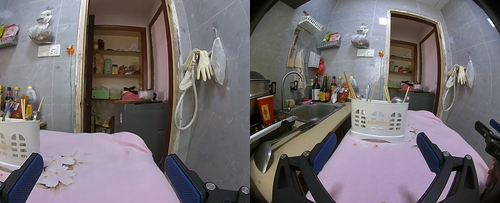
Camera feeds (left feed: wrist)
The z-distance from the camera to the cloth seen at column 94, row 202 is 20.8 cm.
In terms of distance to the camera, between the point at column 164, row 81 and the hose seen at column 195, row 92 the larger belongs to the point at column 164, row 81.
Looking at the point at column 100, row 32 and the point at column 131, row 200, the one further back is the point at column 100, row 32.
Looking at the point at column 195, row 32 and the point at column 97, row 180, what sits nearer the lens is the point at column 97, row 180.
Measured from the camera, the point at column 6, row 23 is 82.9 cm away.
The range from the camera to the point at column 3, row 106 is 78.6 cm.
